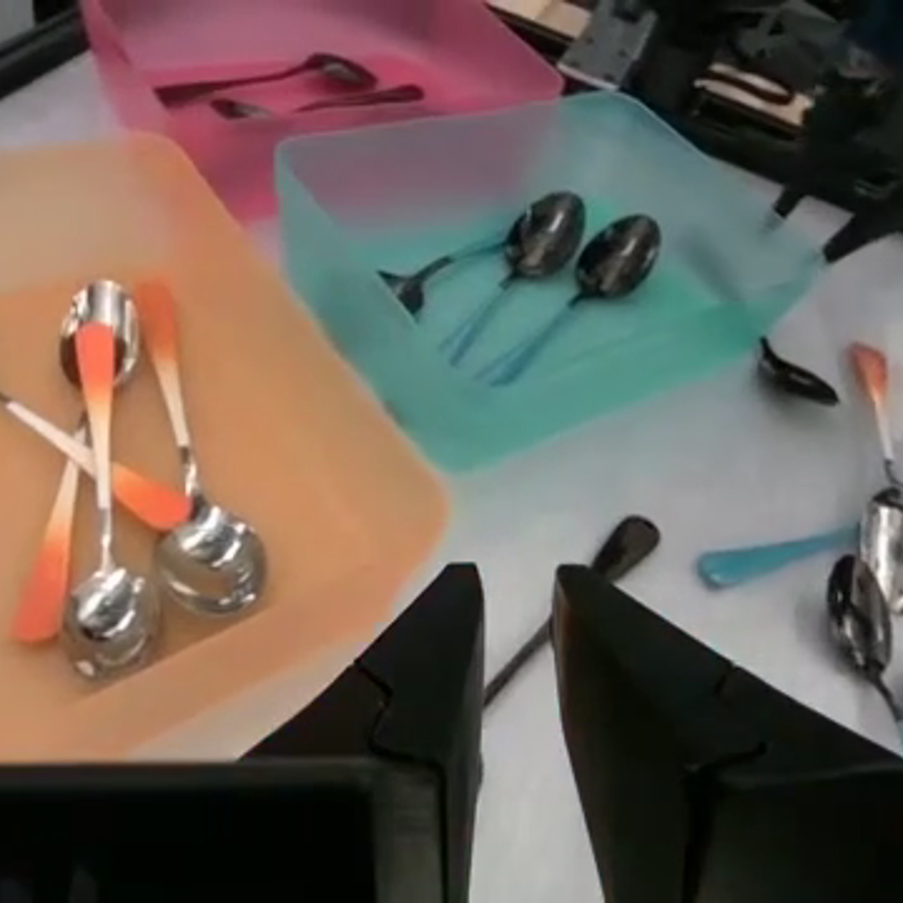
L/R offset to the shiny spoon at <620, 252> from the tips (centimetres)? Right: 9.2 centimeters
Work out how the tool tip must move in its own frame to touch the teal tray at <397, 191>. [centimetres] Left: 3.7 centimeters, then up: 4.1 centimeters, then forward: 38.3 centimeters
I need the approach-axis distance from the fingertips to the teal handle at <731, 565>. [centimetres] 23.7 centimeters
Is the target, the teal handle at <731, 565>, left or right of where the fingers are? Right
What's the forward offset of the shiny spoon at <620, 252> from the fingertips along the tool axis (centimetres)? 38.8 centimeters
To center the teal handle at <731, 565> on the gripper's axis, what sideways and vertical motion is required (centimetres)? Right: 12.2 centimeters, then down: 11.8 centimeters
